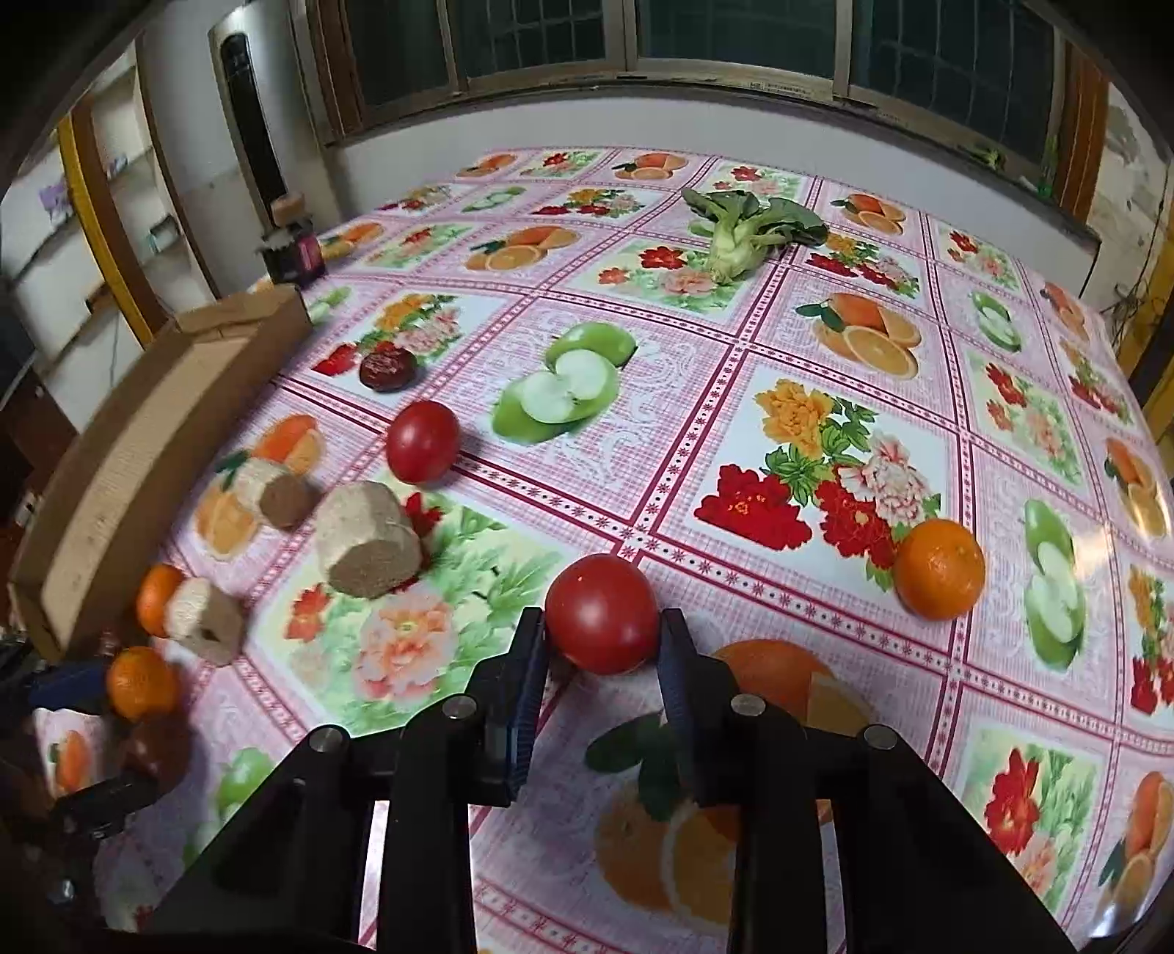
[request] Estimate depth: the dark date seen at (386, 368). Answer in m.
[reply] 0.194m.
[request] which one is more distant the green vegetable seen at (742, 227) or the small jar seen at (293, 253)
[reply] The small jar.
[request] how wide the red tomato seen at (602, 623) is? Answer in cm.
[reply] 2.9cm.
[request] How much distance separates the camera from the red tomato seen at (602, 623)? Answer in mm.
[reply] 106mm.
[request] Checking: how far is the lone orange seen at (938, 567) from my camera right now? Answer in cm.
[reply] 10.9cm.
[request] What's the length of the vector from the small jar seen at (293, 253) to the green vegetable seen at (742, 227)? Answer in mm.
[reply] 377mm.
